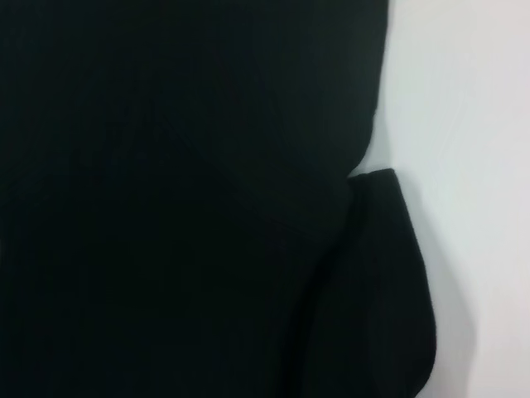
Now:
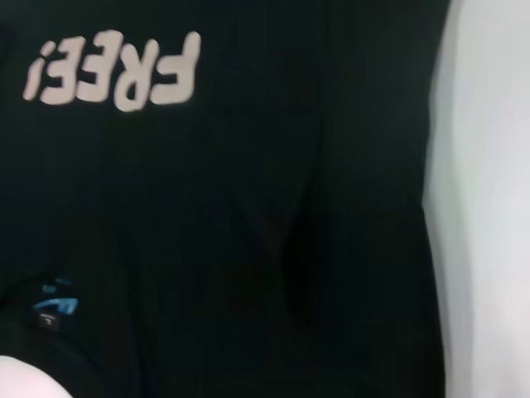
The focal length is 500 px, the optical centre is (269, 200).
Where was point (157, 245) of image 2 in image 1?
out of view
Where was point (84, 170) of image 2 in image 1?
out of view
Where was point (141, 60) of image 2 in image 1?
out of view
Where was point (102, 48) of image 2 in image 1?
out of view
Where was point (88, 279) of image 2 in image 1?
out of view
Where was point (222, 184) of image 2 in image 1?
out of view
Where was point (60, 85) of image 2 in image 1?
out of view
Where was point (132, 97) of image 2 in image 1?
out of view
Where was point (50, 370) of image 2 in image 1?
out of view
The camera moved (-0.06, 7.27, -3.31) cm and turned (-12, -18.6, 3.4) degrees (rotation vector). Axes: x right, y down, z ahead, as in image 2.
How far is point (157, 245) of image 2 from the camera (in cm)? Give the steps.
Same point in image 1: out of view, so can't triangulate
Depth by eye ~ 30.1 cm
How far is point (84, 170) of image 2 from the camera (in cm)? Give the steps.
Same point in image 1: out of view, so can't triangulate
Depth by eye ~ 34.9 cm
